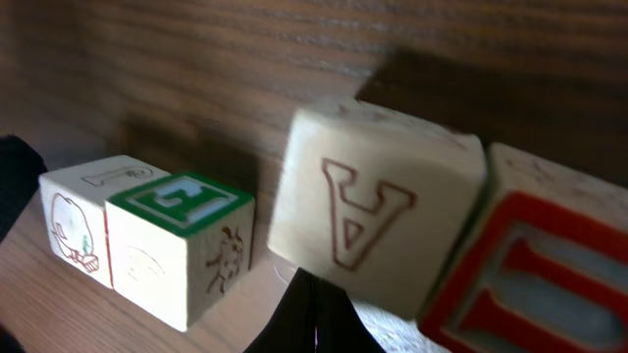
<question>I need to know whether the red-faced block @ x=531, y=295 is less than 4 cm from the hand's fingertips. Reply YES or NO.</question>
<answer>NO</answer>
